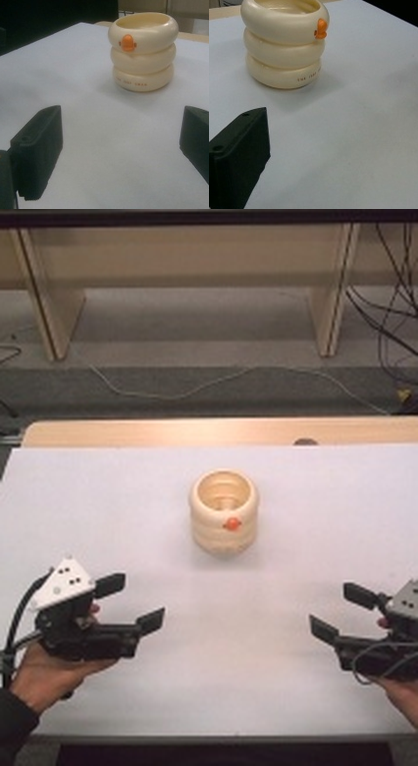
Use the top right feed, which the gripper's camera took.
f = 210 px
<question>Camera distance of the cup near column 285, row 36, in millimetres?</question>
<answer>229</answer>
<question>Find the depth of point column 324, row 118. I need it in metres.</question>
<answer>0.272</answer>
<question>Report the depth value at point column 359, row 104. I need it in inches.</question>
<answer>11.7</answer>
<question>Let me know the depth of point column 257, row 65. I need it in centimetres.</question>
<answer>27.0</answer>
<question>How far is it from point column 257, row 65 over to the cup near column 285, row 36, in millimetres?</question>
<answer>61</answer>
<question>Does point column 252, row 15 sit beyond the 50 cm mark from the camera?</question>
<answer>No</answer>
